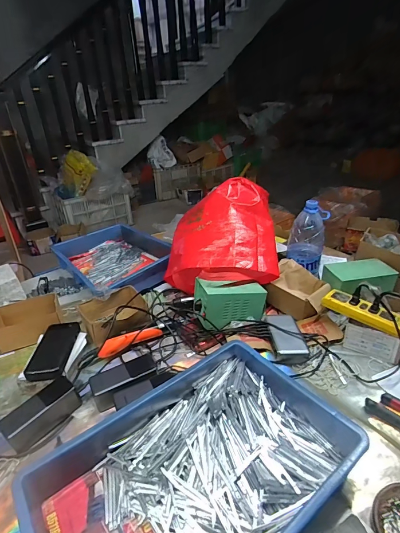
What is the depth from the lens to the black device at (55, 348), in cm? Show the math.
Edges: (69, 322), (37, 381)
Real size across the view ≈ 14.8 cm
Size in pixels = √((69 - 37)² + (381 - 322)²) = 67 px
Focal length ≈ 320 px
Depth = focal length · real size / size in pixels = 320 · 14.8 / 67 = 70.7 cm
